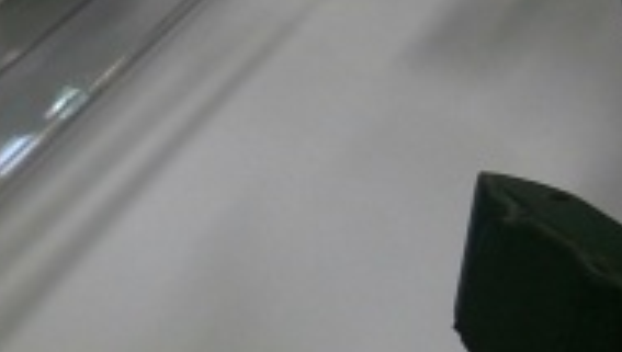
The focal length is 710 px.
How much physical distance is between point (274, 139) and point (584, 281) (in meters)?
0.136

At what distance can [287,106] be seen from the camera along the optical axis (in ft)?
0.728

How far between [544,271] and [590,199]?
141 millimetres

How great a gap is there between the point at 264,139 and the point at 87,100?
5.4cm

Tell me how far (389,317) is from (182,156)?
7.2 cm

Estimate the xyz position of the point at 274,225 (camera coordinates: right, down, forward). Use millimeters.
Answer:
(-10, 13, 194)

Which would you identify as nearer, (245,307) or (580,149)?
(245,307)

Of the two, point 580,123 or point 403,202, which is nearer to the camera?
point 403,202

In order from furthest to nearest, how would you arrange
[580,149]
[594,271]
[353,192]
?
[580,149]
[353,192]
[594,271]

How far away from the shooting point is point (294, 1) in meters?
0.253

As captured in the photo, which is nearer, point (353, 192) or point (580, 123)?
point (353, 192)

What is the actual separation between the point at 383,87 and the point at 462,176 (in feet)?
0.127

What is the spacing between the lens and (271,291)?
18.1cm

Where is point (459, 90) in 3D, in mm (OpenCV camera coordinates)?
(45, -27, 240)

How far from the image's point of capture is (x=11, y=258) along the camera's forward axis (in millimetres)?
171

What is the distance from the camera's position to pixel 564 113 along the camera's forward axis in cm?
24.3

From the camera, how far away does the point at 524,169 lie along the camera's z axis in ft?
0.738

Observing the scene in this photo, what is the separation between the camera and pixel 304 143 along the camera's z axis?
214mm

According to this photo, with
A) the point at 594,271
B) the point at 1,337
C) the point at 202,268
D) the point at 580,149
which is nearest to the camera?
the point at 594,271

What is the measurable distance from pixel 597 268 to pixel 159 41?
0.567 feet

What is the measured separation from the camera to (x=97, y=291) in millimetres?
171

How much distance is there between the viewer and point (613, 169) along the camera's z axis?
0.232 metres

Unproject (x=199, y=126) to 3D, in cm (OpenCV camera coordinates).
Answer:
(-3.3, -1.5, 21.0)
